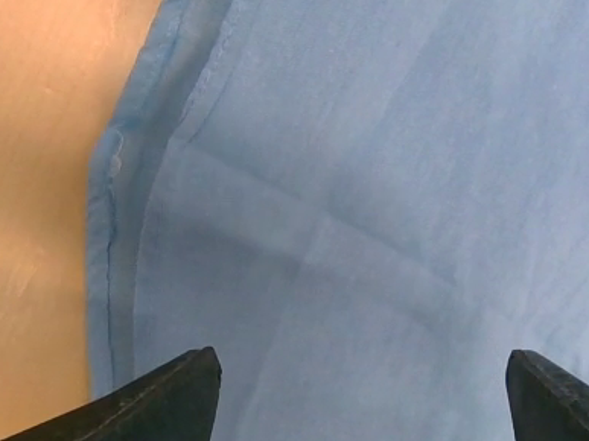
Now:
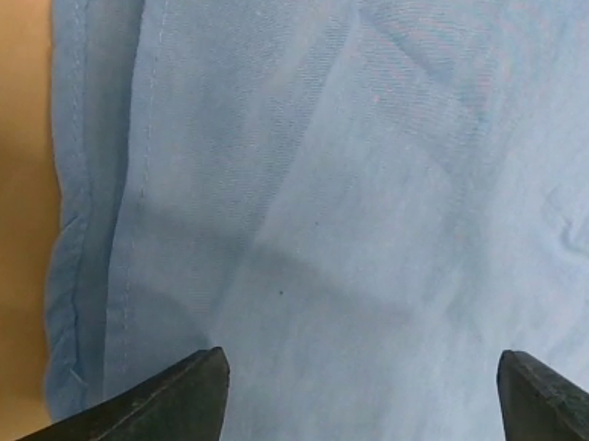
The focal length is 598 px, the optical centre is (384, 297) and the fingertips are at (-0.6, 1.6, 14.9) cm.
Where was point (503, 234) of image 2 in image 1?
[494, 378]
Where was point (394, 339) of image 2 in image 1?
out of view
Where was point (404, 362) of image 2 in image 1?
out of view
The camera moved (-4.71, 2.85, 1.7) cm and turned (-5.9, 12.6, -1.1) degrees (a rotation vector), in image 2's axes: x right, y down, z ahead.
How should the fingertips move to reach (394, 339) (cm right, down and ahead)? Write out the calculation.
Match in image 1: out of view, so can't triangulate
Depth ≈ 19.4 cm
Right of the camera = (x - centre x) · depth / focal length = (394 - 384) · 19.4 / 598 = 0.3 cm
Down from the camera = (y - centre y) · depth / focal length = (339 - 297) · 19.4 / 598 = 1.4 cm
Offset = (right, down, depth) - fingertips = (0.3, 1.4, 19.4) - (-0.6, 1.6, 14.9) = (0.9, -0.2, 4.5) cm
Is that point where the fingertips would close? no
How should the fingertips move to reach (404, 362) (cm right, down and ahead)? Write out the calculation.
Match in image 1: out of view, so can't triangulate
Depth ≈ 19.9 cm
Right of the camera = (x - centre x) · depth / focal length = (404 - 384) · 19.9 / 598 = 0.7 cm
Down from the camera = (y - centre y) · depth / focal length = (362 - 297) · 19.9 / 598 = 2.2 cm
Offset = (right, down, depth) - fingertips = (0.7, 2.2, 19.9) - (-0.6, 1.6, 14.9) = (1.3, 0.6, 5.0) cm
Is that point where the fingertips would close? no
